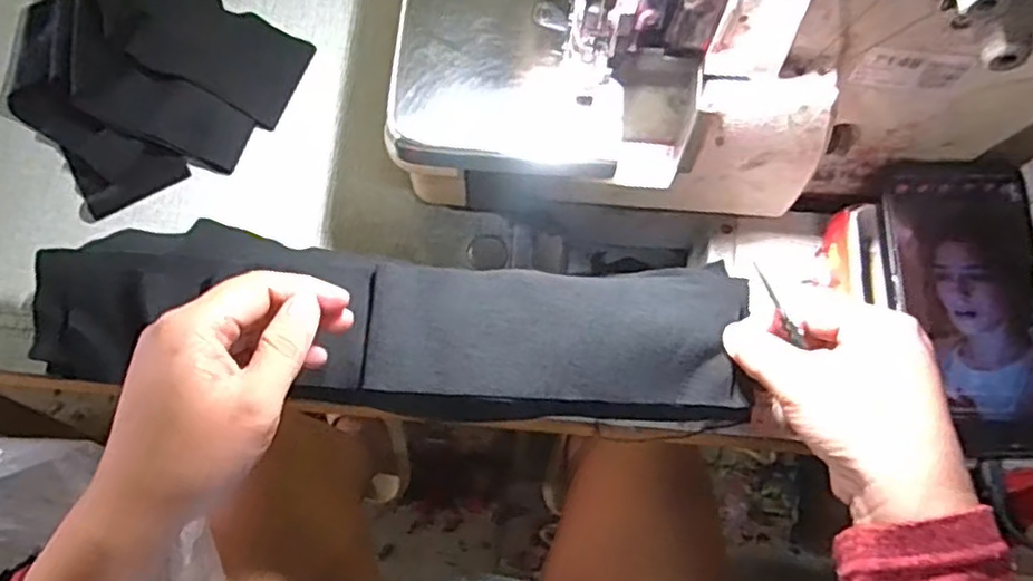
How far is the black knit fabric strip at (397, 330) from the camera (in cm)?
38.3
